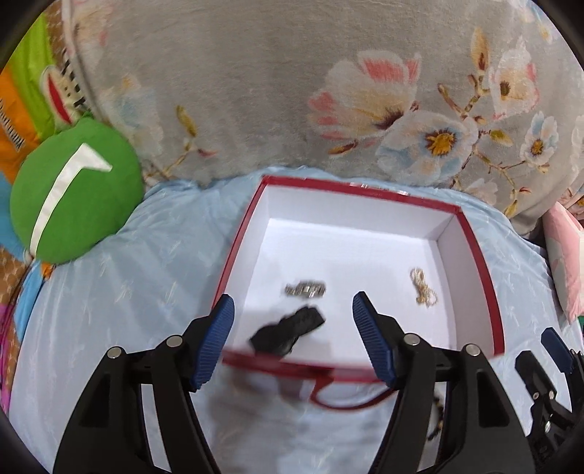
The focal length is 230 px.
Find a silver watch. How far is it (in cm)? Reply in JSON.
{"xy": [305, 290], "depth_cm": 29.1}
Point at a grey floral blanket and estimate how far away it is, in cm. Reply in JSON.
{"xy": [292, 90], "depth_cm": 29.4}
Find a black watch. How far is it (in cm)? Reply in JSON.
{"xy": [288, 330], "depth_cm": 23.1}
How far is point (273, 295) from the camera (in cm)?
29.2
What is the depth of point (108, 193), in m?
0.346
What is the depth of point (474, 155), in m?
0.341
